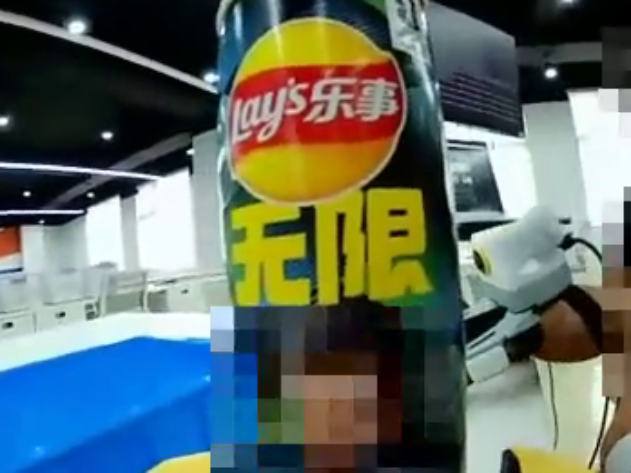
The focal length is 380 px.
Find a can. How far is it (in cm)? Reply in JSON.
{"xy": [332, 180], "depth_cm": 7.7}
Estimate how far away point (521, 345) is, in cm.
27.9
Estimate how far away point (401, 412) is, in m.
0.08
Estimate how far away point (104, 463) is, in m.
0.10
